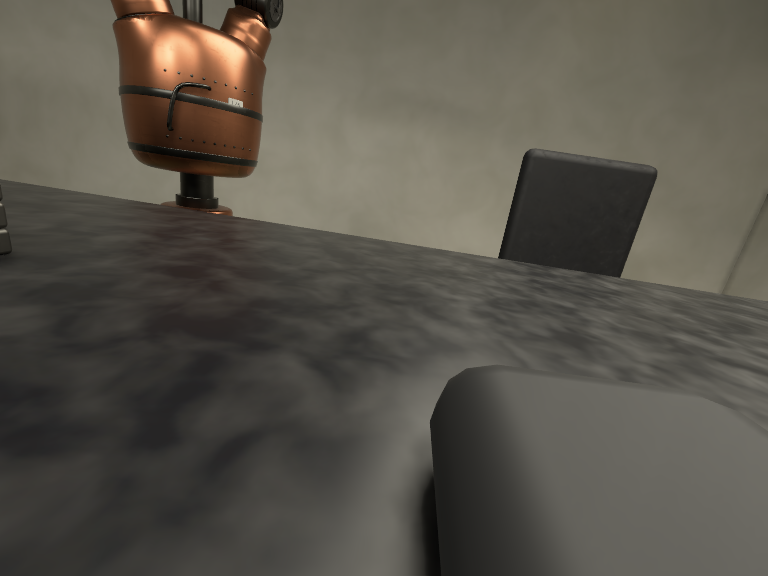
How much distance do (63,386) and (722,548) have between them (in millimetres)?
225

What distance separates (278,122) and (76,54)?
163.1 cm

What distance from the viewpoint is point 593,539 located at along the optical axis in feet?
0.22

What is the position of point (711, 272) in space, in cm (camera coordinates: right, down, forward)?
(260.8, -12.3, 277.3)

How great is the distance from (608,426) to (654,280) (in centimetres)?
346.0

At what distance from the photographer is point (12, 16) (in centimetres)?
264.0

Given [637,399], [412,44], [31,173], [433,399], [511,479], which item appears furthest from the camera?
[31,173]

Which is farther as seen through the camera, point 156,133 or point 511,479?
point 156,133

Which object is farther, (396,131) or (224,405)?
(396,131)

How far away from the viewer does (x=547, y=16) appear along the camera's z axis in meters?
2.37

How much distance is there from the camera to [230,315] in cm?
24.6

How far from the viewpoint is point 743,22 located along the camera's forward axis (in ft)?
7.53

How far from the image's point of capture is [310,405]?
166mm

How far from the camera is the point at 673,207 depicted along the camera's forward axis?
2.66 meters

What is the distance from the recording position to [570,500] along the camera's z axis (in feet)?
0.24

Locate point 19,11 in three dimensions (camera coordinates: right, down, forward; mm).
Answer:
(-2750, -2086, 2626)

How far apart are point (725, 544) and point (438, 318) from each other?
0.23 meters

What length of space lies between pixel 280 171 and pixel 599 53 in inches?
96.82

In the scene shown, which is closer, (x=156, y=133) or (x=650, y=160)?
(x=156, y=133)

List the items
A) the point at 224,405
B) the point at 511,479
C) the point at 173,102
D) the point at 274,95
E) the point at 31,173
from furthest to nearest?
the point at 31,173, the point at 274,95, the point at 173,102, the point at 224,405, the point at 511,479

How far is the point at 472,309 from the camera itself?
33.6 cm

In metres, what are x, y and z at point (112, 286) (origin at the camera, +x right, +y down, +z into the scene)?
(-0.206, -0.001, 0.264)

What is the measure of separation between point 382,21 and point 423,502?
304.6 cm
